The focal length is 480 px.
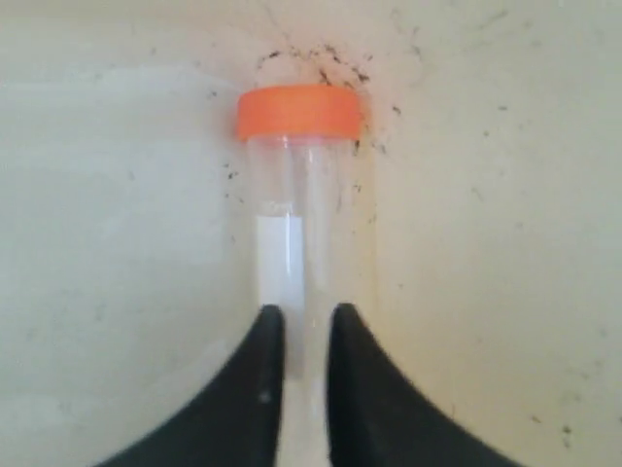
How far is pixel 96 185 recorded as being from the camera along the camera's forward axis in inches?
4.56

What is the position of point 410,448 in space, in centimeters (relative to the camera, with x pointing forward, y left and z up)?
(6.4, -1.3, -3.1)

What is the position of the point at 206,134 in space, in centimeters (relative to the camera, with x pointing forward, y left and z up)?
(11.8, 2.6, 1.9)

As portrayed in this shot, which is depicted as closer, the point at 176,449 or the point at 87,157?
the point at 176,449

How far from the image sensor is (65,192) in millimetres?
113

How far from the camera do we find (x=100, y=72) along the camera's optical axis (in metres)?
0.115

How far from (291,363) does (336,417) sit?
2.0 cm

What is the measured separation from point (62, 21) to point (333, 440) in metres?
0.111

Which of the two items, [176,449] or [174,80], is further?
[174,80]

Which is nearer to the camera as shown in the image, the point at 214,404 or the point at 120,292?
the point at 214,404

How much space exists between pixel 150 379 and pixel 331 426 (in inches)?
1.94

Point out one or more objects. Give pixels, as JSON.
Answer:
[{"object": "clear capped tube", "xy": [296, 243]}]

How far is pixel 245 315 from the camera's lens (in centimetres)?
12.4

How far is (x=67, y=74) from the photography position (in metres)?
0.113

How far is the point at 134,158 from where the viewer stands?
11.9cm

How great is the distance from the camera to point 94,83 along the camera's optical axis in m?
0.115

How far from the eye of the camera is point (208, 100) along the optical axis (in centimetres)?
12.2
